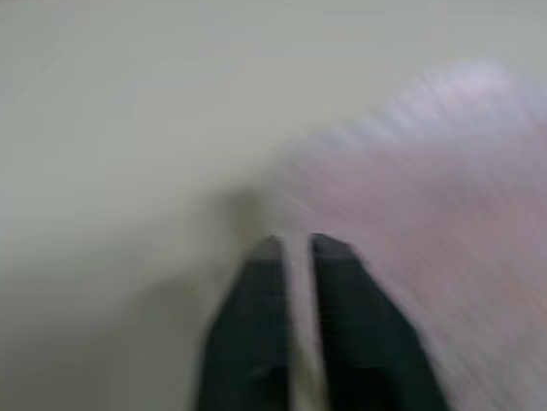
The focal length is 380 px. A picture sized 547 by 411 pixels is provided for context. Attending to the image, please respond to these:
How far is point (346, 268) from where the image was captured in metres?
0.08

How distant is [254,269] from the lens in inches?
3.15

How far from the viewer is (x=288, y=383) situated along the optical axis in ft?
0.21

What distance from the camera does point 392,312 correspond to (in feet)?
0.23

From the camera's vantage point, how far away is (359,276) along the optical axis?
0.249ft

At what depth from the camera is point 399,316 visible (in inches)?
2.71
